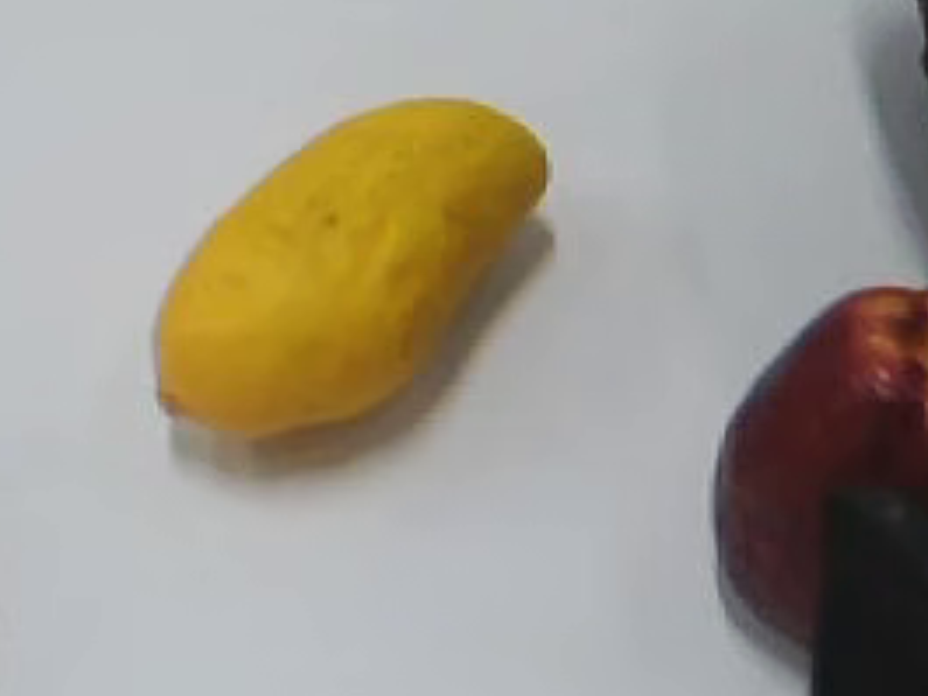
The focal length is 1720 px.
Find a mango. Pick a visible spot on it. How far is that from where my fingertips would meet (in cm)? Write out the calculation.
Where the fingertips would meet: at (396, 657), depth ≈ 12.0 cm
Mango: at (323, 292), depth ≈ 41.7 cm
Forward = object depth - fingertip depth = 41.7 - 12.0 = 29.7 cm
Right of the fingertips ≈ -1.1 cm
Down from the fingertips ≈ -0.1 cm
Total distance = sqrt(forward^2 + right^2 + down^2) = sqrt(29.7^2 + (-1.1)^2 + (-0.1)^2) = 29.7 cm
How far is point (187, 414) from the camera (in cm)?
42.8
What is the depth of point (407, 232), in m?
0.431
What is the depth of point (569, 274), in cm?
46.9
